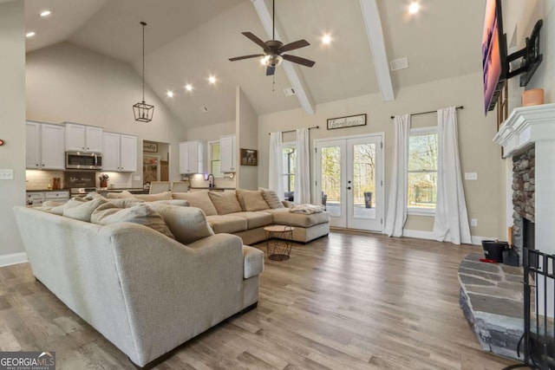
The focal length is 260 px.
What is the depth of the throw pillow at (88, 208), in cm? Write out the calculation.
Edges: (64, 216), (106, 201)
Real size: about 33.5 cm
Size in pixels = sqrt((106 - 64)^2 + (216 - 201)^2) = 45 px
Depth = focal length * real size / size in pixels = 260 * 33.5 / 45 = 193.6 cm
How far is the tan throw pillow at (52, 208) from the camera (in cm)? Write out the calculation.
Edges: (35, 207), (63, 209)
Real size: about 27.1 cm
Size in pixels = sqrt((63 - 35)^2 + (209 - 207)^2) = 28 px
Depth = focal length * real size / size in pixels = 260 * 27.1 / 28 = 251.6 cm
